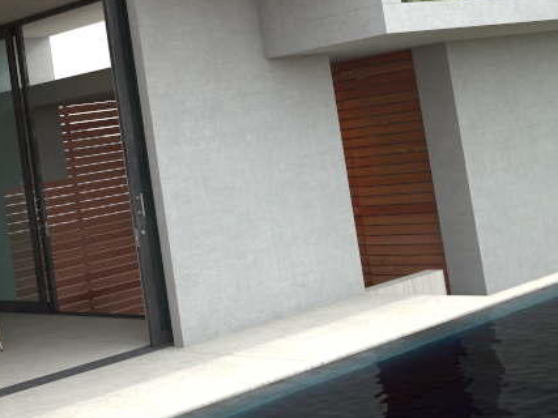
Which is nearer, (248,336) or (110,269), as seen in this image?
(248,336)

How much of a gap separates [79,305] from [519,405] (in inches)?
372

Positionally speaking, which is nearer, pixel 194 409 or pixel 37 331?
pixel 194 409

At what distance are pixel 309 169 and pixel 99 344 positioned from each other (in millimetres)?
2520

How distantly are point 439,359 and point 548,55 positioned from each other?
6.71 m

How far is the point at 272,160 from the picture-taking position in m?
10.7

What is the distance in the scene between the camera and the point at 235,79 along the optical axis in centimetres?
1048

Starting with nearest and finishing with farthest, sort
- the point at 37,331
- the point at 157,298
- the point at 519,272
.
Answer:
the point at 157,298, the point at 37,331, the point at 519,272

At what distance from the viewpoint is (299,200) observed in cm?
1097

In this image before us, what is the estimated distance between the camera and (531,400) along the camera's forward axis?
6.96 meters

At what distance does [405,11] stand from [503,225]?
13.1 ft

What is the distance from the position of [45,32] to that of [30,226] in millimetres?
2709

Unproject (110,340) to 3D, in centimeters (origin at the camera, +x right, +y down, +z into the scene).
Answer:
(-152, 117, 1062)

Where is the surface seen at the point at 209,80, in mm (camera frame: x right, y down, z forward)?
(-613, -1139, 10263)

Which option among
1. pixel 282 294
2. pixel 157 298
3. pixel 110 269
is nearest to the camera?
pixel 157 298

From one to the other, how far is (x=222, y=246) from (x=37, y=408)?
98.3 inches

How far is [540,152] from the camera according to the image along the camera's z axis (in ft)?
45.0

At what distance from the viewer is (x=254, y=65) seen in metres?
10.6

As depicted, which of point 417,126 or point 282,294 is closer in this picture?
point 282,294

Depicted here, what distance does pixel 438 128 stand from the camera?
12.9m

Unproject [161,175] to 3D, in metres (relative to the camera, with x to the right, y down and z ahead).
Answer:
(-1.00, -0.28, 9.84)

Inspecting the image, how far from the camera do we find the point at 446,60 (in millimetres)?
12667

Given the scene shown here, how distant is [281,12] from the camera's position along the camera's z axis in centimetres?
1049
